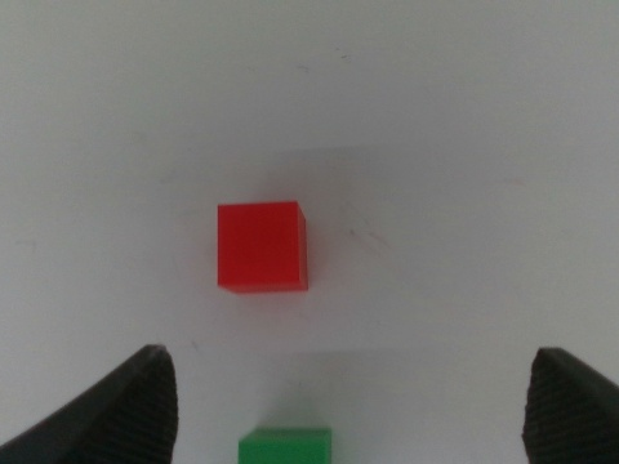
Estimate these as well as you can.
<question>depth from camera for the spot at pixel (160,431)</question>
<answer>11.0 centimetres</answer>
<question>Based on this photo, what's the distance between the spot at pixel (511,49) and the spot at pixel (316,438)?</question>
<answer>29.9 centimetres</answer>
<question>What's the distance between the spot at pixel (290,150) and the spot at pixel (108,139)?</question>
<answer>13.4 centimetres</answer>
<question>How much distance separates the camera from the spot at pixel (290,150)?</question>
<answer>41.7 centimetres</answer>
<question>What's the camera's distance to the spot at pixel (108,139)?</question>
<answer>43.0 centimetres</answer>
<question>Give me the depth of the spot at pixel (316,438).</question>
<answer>33.8 centimetres</answer>
